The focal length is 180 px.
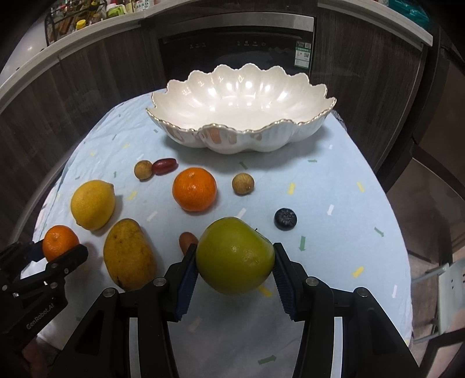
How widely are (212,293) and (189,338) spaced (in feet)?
0.146

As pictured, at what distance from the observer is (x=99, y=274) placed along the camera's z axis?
138 millimetres

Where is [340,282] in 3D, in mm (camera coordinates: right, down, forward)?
(94, 74, 128)

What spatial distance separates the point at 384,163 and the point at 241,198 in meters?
0.597

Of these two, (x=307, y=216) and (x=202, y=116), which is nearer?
(x=307, y=216)

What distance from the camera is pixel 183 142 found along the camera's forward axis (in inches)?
7.86

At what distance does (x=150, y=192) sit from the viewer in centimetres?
20.1

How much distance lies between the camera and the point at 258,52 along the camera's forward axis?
40.9cm

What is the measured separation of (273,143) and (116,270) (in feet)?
0.624

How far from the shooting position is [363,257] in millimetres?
138

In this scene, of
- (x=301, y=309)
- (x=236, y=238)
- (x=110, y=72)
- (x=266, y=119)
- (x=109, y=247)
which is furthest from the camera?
(x=110, y=72)

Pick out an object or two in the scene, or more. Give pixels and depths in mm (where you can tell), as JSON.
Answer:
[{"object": "blueberry", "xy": [285, 218], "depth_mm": 161}, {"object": "longan", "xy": [243, 183], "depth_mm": 181}, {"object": "red grape", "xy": [164, 166], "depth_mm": 213}, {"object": "reddish date", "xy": [187, 241]}, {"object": "green apple", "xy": [234, 259], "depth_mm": 86}]

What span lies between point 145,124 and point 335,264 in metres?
0.381

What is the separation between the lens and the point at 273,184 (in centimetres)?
19.7

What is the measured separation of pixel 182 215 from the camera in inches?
7.12

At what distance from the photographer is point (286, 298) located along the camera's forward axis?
7.6cm

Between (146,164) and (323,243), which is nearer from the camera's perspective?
(323,243)

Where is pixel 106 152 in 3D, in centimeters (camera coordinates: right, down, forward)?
(-24.0, -8.9, 26.1)
